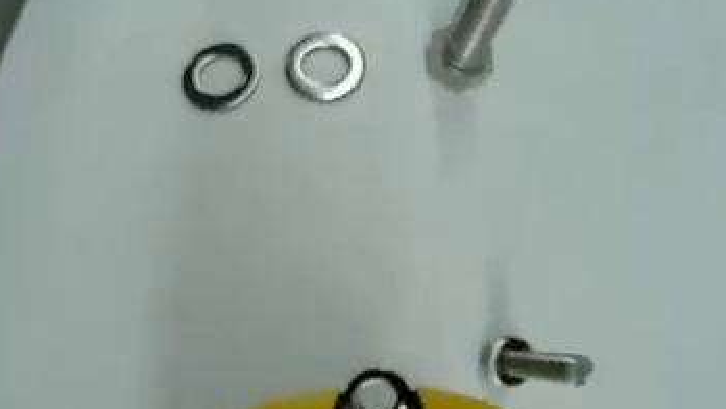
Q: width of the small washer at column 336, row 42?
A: It's about 0.034 m across.
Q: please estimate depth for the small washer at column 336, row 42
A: Roughly 0.196 m.
